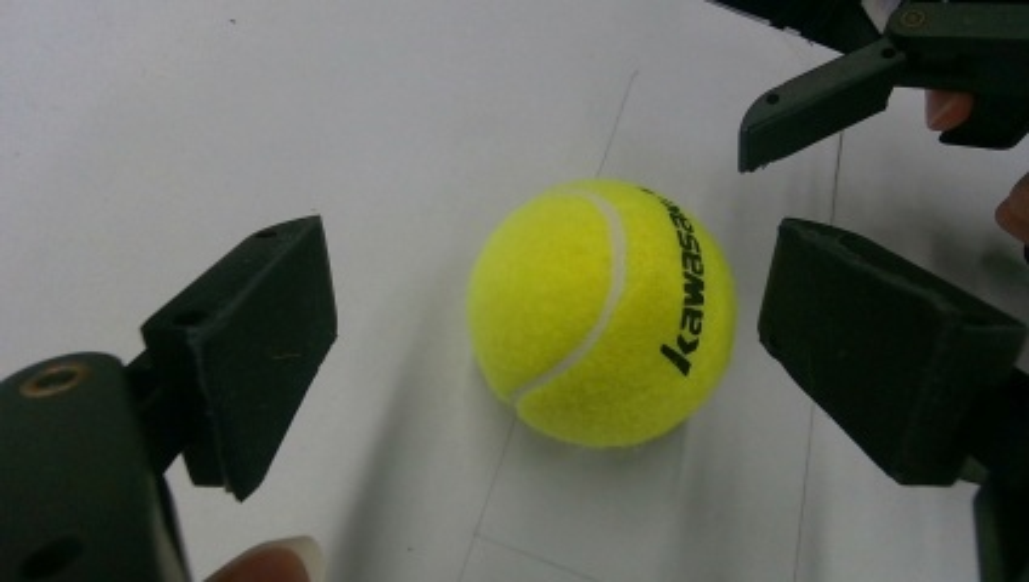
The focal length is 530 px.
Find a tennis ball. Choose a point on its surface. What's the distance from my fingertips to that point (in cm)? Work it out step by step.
Where the fingertips would meet: at (537, 268), depth ≈ 10.8 cm
Tennis ball: at (603, 301), depth ≈ 10.7 cm
Ahead = object depth − fingertip depth = 10.7 − 10.8 = -0.1 cm
Right of the fingertips ≈ 1.3 cm
Down from the fingertips ≈ 0.7 cm
Total distance = √(ahead² + right² + down²) = √((-0.1)² + 1.3² + 0.7²) = 1.5 cm
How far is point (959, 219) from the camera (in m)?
0.222
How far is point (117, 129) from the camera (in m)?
0.170
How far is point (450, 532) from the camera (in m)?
0.142
